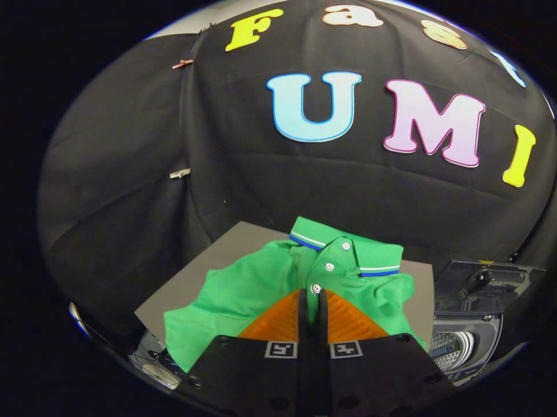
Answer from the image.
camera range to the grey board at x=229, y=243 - 33.8 cm
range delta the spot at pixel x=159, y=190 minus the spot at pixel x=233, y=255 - 49.9 cm
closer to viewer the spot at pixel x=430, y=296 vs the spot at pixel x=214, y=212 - The spot at pixel x=430, y=296
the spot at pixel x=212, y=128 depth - 80.3 cm
